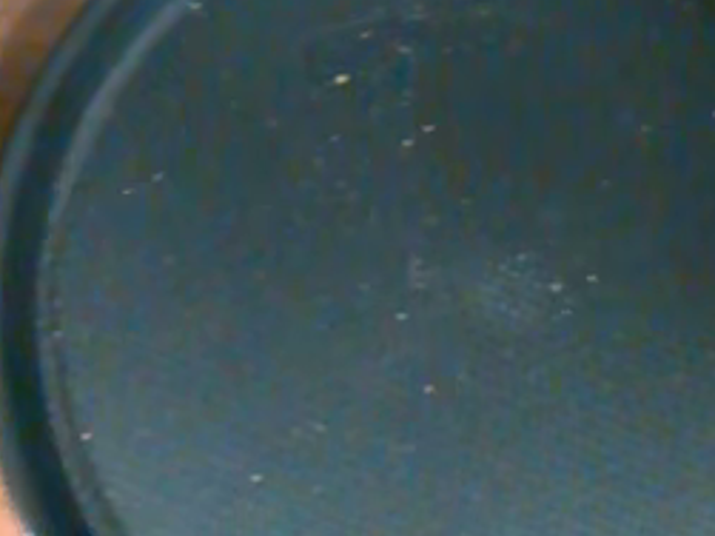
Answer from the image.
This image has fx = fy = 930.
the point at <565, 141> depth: 13.9 inches
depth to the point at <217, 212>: 12.9 inches
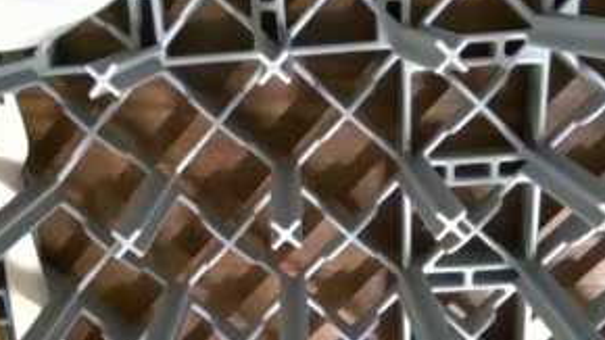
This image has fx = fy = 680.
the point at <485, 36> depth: 11.2 inches
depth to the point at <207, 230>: 12.4 inches
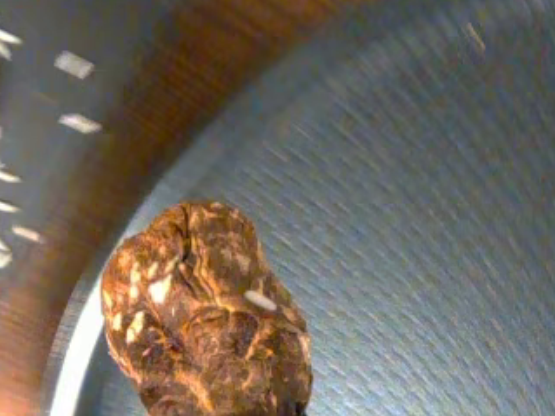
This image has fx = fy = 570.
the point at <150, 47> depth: 6.1 inches
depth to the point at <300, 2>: 6.2 inches
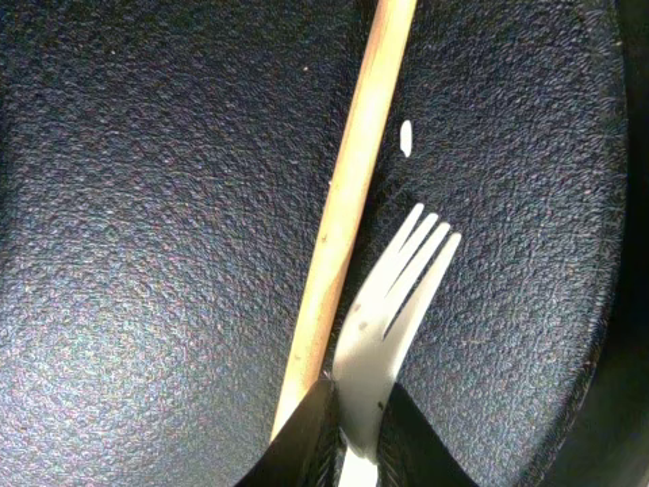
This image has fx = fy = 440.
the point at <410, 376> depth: 3.8 inches
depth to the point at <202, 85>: 3.5 inches
